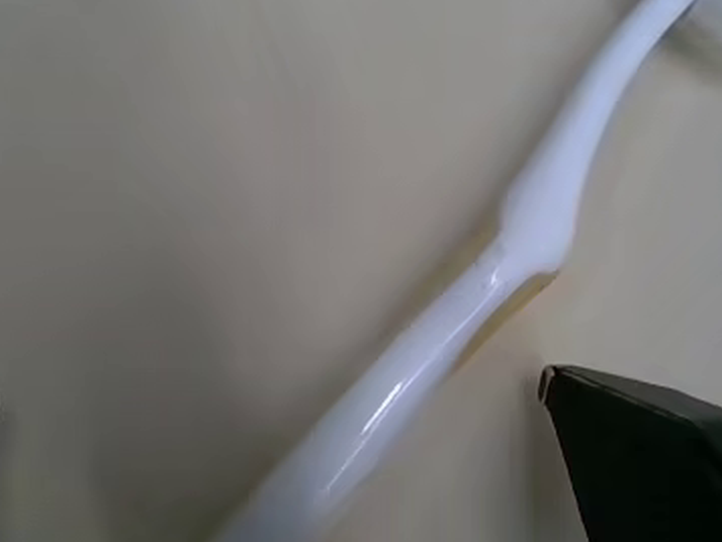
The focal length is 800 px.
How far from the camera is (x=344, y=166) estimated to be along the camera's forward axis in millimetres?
120

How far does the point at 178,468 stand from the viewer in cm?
10.4

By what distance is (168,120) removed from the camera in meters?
0.124

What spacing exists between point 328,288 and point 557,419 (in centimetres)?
3.5

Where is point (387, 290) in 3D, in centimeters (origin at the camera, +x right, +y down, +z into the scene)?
(0.3, 0.3, 11.2)

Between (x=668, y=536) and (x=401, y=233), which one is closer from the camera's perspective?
(x=668, y=536)

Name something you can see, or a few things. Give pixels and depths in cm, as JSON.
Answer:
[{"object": "toothbrush", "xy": [411, 377], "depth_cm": 10.2}]

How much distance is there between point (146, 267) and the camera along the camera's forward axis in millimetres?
115

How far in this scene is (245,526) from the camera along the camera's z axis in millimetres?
96

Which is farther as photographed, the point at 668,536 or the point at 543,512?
the point at 543,512

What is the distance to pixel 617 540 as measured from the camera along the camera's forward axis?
0.086 meters

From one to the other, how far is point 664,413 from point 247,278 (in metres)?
0.058

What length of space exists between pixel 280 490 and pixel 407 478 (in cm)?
1.8

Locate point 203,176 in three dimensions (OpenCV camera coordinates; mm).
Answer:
(-24, -14, 121)

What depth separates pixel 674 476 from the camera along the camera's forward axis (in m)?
0.078

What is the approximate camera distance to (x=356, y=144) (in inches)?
4.77

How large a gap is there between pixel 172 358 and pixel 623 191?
0.067 metres
